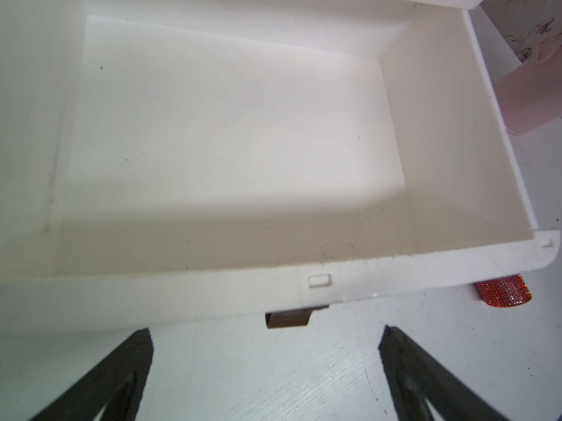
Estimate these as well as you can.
is the spot at (219, 365) closer than 9.2 cm to the camera
no
is the spot at (540, 161) closer than 20 cm to the camera
no
is the spot at (277, 113) closer than 30 cm to the camera
yes
is the spot at (504, 181) closer than 5 cm to the camera
no
is the spot at (275, 184) closer than 39 cm to the camera
yes
